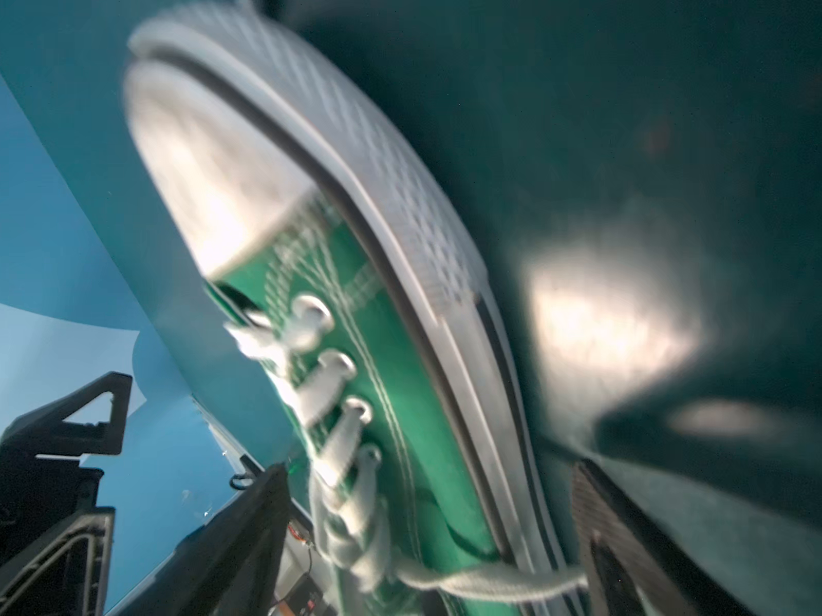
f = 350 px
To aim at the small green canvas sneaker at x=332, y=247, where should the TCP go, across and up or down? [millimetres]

left 18 and up 60

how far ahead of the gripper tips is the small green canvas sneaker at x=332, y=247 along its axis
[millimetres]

10

